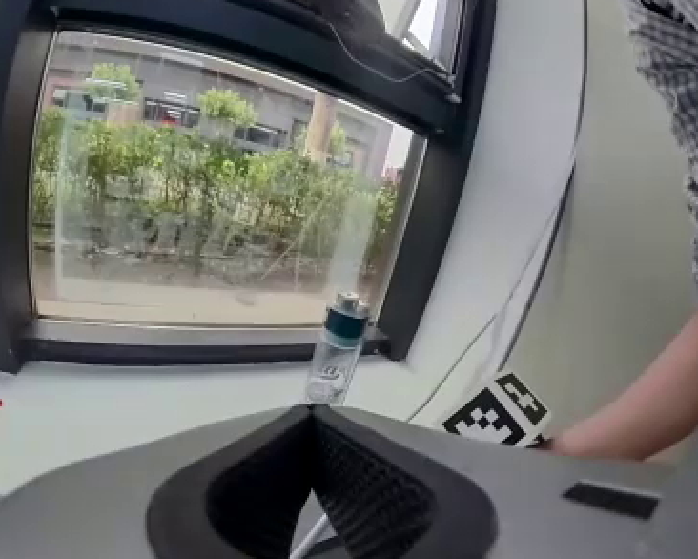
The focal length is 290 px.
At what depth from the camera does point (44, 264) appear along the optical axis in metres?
0.38

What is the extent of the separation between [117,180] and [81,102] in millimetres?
165

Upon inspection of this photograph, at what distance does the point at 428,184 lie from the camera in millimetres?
738

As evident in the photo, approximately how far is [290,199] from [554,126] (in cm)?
58.8

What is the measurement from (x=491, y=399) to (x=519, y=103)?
25.75 inches

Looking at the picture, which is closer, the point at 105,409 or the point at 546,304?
the point at 105,409

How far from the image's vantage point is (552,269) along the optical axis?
52.0cm

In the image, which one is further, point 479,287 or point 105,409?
point 479,287

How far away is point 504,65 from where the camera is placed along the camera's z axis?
57.6 centimetres

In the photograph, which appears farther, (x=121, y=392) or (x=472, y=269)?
(x=472, y=269)

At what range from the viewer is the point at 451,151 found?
682 millimetres

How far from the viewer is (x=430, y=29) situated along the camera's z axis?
2.229 ft

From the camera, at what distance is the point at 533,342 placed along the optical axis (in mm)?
542

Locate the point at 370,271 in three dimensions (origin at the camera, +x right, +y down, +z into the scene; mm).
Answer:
(64, -22, 840)

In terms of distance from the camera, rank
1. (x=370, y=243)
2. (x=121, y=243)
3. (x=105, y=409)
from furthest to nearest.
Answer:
(x=370, y=243) → (x=121, y=243) → (x=105, y=409)

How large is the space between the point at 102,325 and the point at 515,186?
0.92m

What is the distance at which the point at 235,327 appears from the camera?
63.3 centimetres

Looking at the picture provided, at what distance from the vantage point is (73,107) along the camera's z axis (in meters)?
0.32

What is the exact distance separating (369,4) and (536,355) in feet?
2.50

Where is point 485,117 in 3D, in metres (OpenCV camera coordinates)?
(0.347, -0.393, 0.636)

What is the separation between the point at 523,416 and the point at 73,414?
58.0 cm

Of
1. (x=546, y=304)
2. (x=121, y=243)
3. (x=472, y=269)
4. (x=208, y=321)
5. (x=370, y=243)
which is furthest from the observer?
(x=370, y=243)

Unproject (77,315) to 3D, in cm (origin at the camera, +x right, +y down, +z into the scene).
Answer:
(-55.8, 8.2, 43.8)
